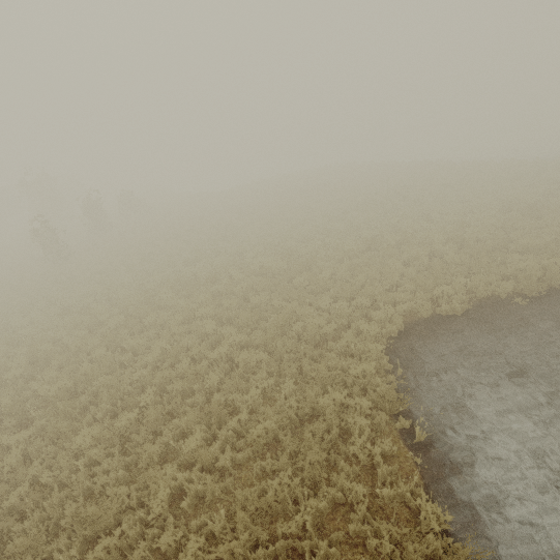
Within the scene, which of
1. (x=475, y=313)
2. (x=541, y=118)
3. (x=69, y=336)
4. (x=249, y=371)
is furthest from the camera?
(x=541, y=118)

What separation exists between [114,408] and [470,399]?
337 inches

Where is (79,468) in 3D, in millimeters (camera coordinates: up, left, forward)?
(-4193, 4464, 7008)

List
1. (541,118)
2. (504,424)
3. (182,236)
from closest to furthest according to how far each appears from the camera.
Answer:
(504,424), (182,236), (541,118)

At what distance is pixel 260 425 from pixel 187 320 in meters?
6.56

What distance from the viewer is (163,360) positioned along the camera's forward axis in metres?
9.96

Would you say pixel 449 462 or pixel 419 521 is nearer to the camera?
pixel 419 521

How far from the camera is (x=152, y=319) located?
11960 mm

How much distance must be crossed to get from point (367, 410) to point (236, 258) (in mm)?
11758

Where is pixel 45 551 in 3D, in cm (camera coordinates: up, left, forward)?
(-461, 399, 526)

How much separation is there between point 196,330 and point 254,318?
6.86ft

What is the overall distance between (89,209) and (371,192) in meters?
22.3

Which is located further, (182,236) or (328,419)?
(182,236)

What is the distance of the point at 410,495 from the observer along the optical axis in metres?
5.13

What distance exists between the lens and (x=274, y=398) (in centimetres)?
804

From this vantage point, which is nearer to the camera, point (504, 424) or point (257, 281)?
point (504, 424)

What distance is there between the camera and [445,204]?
19607mm

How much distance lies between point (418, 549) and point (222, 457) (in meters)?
3.54

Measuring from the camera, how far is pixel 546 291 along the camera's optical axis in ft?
34.0

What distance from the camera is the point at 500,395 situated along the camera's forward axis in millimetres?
7188

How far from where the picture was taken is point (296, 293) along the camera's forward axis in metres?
11.7

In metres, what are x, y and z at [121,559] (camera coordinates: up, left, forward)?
(-4.62, 2.61, 5.15)
